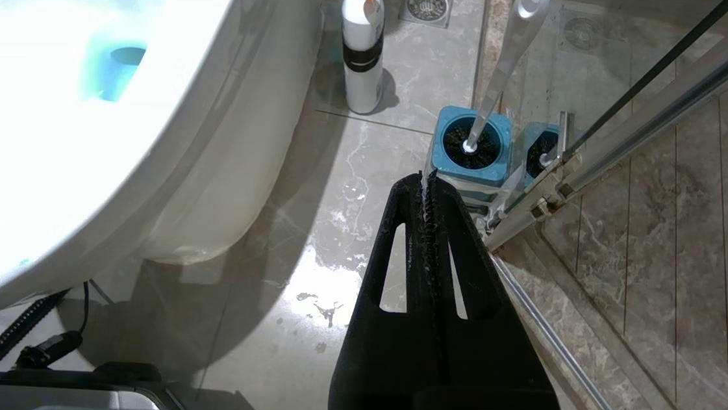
Q: Is distance camera to the bottle near (363, 47) smaller than 30 centimeters? (yes/no)
A: No.
Q: Which is the far one, the point at (2, 256) or the point at (340, 166)? Tell me briefly.
A: The point at (340, 166), by depth.
Q: Give the range difference of the point at (315, 394) relative to the point at (47, 154). Tell me briefly.
A: My estimate is 15.2 centimeters.
Q: If I'm looking through this camera, how far away is the point at (447, 101)? Tell me briefly.
A: 77.4 centimeters.
